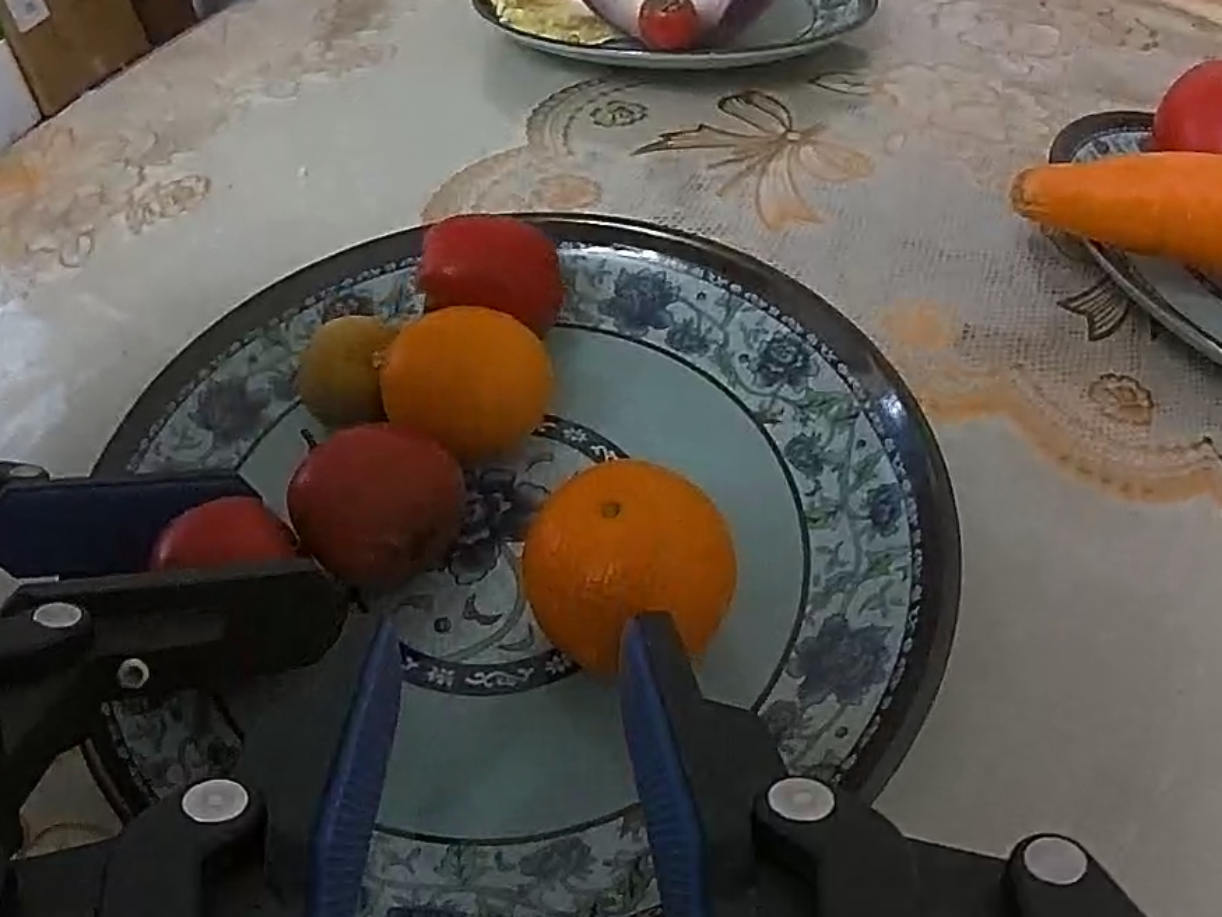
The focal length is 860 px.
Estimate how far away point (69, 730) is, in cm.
9.4
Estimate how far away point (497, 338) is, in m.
0.17
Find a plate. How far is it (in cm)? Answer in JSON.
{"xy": [847, 457], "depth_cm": 16.4}
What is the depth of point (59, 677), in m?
0.10
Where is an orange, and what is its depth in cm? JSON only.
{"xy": [628, 562], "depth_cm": 12.8}
